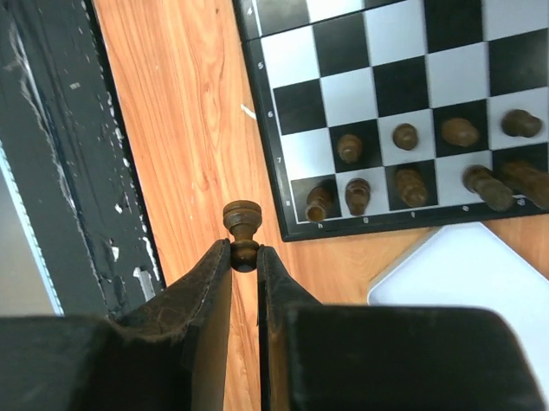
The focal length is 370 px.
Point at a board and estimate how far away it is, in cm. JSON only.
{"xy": [364, 65], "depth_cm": 22.8}
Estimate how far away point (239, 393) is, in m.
0.359
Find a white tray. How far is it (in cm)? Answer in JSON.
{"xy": [461, 268], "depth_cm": 26.6}
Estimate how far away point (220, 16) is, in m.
0.253
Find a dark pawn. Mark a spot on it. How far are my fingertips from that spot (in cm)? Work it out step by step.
Where the fingertips would meet: at (244, 250), depth ≈ 14.9 cm
Dark pawn: at (521, 125), depth ≈ 20.3 cm
Ahead = object depth - fingertip depth = 20.3 - 14.9 = 5.4 cm
Right of the fingertips ≈ 15.1 cm
Down from the fingertips ≈ -6.3 cm
Straight-line distance = √(ahead² + right² + down²) = √(5.4² + 15.1² + (-6.3)²) = 17.2 cm
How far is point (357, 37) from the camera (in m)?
0.224
